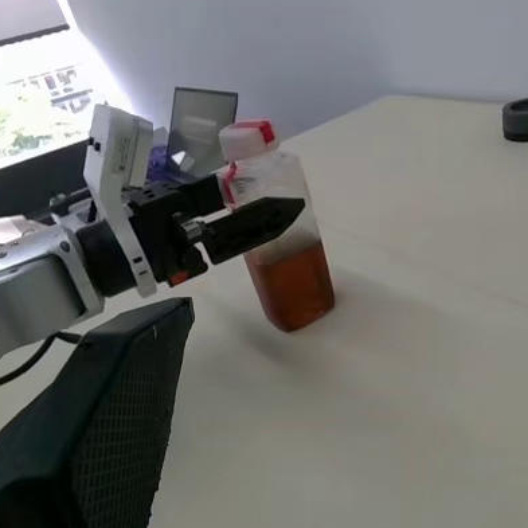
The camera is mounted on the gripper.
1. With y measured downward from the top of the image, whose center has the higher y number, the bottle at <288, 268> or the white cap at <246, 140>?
the bottle
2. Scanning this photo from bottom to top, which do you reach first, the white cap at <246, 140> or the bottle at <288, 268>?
the bottle
